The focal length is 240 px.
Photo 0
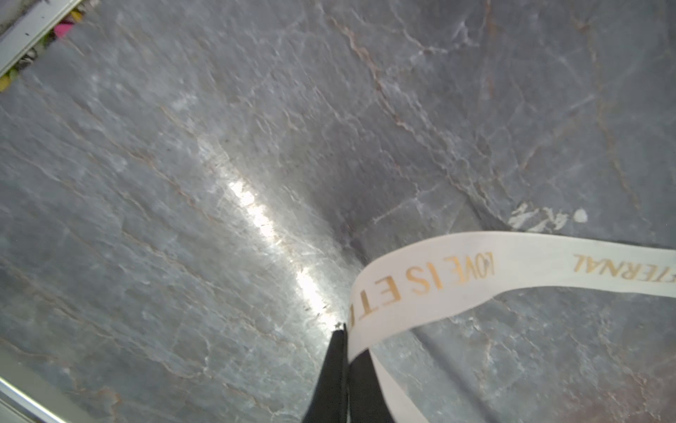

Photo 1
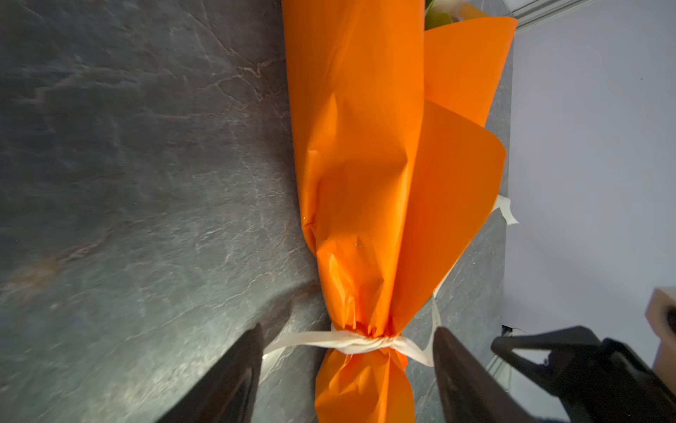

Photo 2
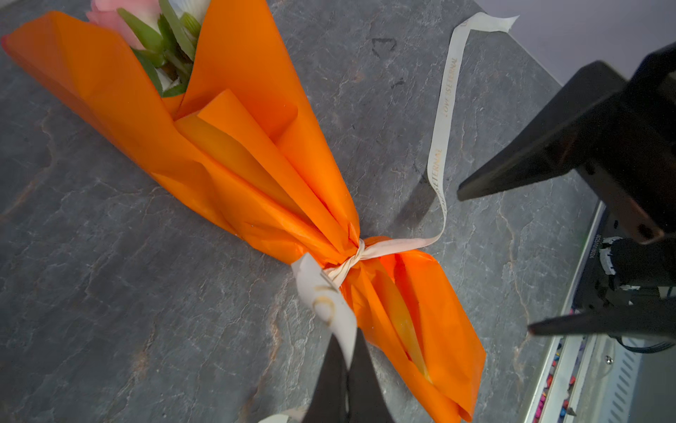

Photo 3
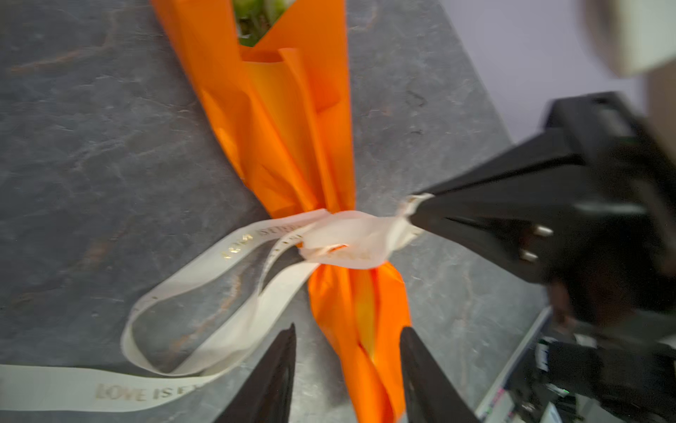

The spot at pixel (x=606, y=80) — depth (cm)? 42.2
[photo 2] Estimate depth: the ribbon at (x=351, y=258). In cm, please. 21.5
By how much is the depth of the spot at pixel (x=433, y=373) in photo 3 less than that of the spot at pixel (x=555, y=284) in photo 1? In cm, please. 46.9
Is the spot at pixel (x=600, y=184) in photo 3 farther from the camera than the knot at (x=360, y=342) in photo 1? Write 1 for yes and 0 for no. 0
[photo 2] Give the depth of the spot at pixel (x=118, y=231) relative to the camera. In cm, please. 22.7
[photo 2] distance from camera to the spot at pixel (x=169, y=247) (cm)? 23.3
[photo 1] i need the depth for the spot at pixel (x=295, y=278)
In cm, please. 19.4
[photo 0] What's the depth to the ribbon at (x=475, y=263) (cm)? 11.9
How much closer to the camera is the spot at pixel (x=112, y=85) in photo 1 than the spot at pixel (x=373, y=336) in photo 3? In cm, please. 6.5
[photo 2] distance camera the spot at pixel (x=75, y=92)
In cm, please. 15.6
